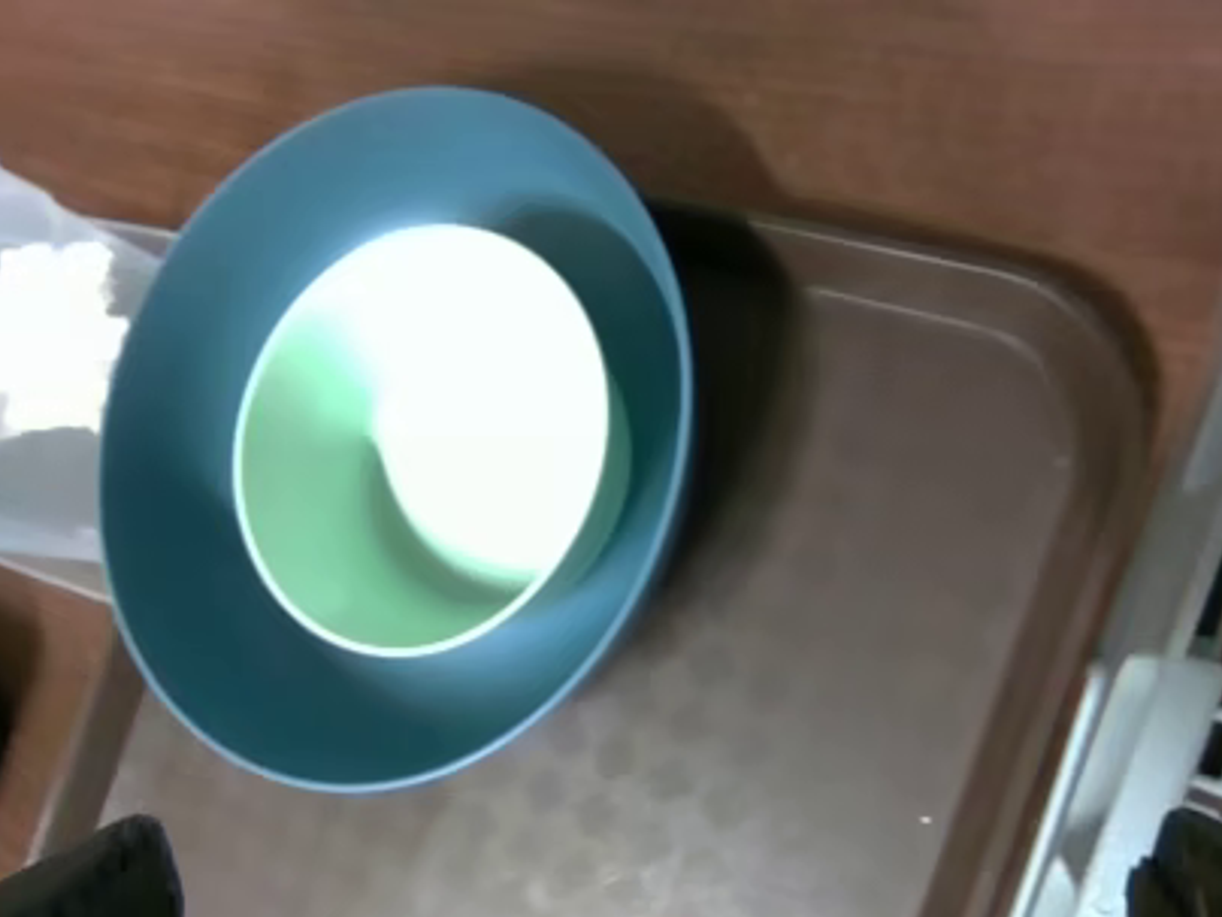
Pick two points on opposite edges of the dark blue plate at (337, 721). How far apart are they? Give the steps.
Actual size: about 20.0 cm
Opposite edges: (397, 92), (397, 785)
Size in the image = 785 - 92 = 693 px
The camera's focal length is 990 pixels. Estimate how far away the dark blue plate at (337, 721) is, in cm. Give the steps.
Distance from the camera = focal length * actual size / size in the image = 990 * 20.0 / 693 = 28.6 cm
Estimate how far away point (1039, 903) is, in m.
0.192
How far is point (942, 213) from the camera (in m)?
0.275
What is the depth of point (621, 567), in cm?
27.5
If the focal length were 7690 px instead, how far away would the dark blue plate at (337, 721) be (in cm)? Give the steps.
Distance from the camera = focal length * actual size / size in the image = 7690 * 20.0 / 693 = 221.9 cm
